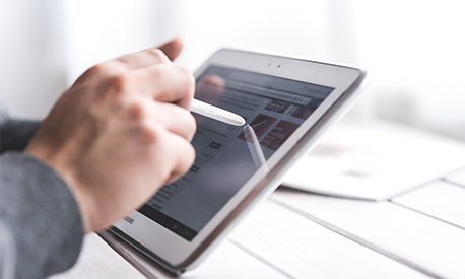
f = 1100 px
- How far off is the tablet screen seen at <233, 142> from whoever took this picture?
- The tablet screen seen at <233, 142> sits 74.4 cm from the camera.
